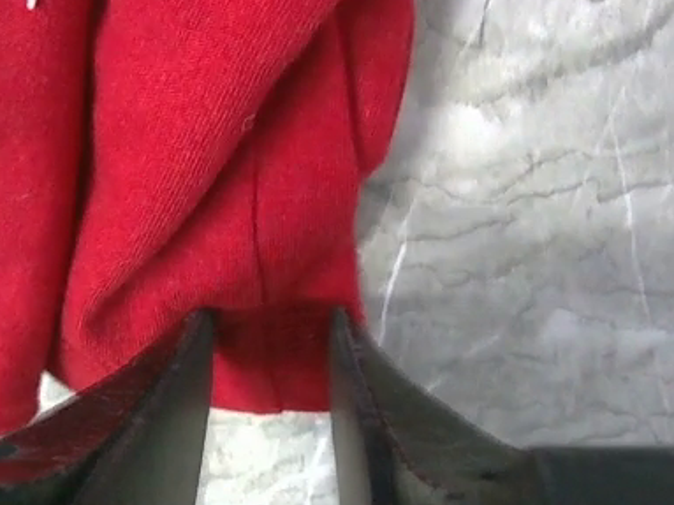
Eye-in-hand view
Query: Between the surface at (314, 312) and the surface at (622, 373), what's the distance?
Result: around 63 mm
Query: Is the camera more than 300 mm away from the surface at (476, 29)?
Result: no
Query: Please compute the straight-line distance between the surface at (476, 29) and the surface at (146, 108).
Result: around 61 mm
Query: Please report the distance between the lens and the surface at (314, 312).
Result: around 140 mm
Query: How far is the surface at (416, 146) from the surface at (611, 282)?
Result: around 46 mm
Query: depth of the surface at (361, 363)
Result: around 112 mm
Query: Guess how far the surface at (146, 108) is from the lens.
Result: around 119 mm
